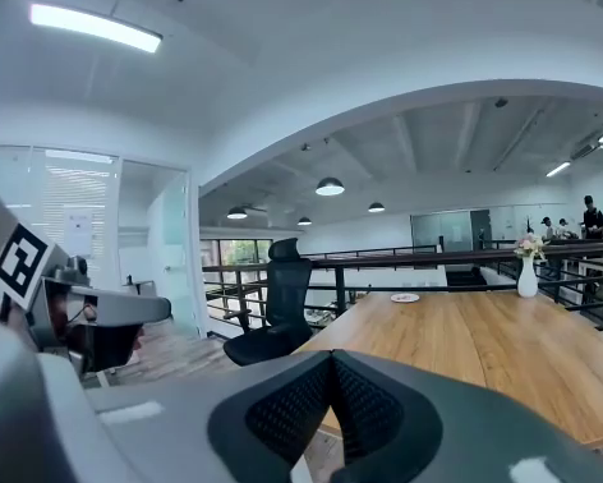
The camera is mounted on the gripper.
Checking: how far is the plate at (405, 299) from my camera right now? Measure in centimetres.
88cm.
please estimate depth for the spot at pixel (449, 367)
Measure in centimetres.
33cm.
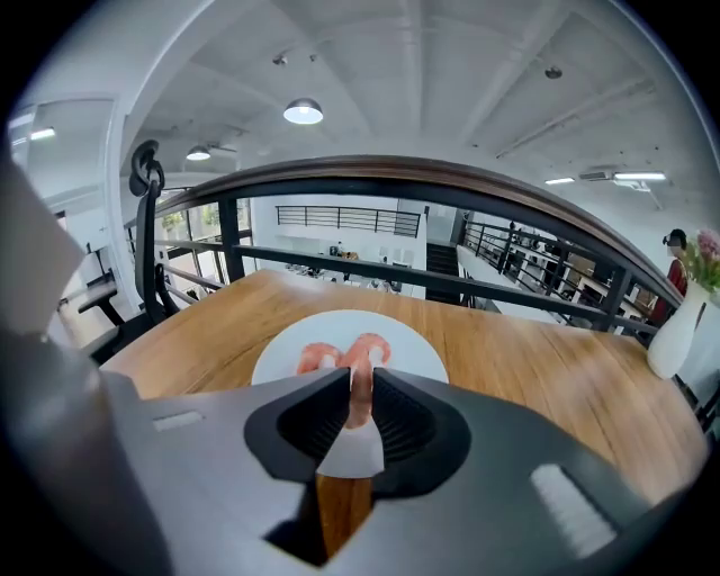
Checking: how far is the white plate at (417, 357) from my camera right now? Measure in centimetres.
14cm.
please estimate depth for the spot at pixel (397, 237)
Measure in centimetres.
549cm.
